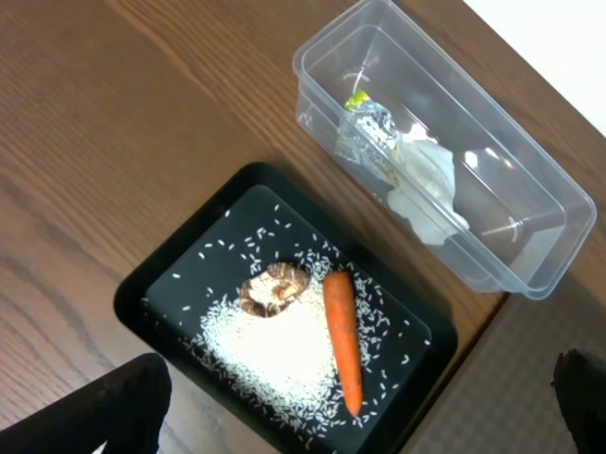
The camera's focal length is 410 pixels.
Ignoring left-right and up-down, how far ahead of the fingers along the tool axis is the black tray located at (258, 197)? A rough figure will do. Approx. 0.32 meters.
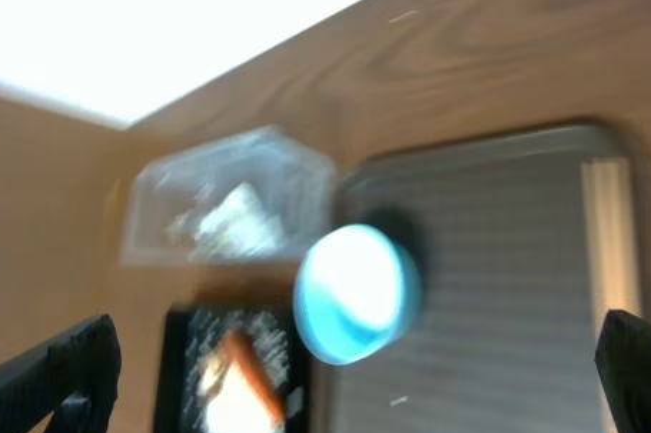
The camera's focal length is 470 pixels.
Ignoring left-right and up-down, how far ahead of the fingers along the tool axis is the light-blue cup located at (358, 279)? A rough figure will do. Approx. 0.32 meters.
